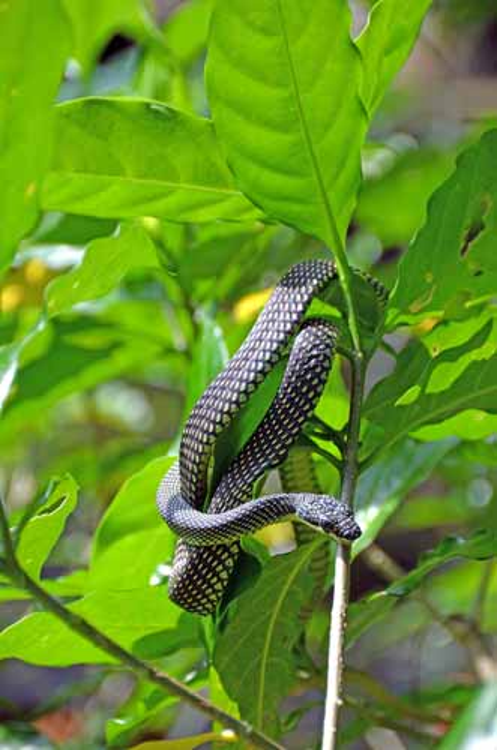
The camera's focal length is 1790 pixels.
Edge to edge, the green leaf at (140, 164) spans 1.5 inches.
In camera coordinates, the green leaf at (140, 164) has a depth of 22.3 inches.
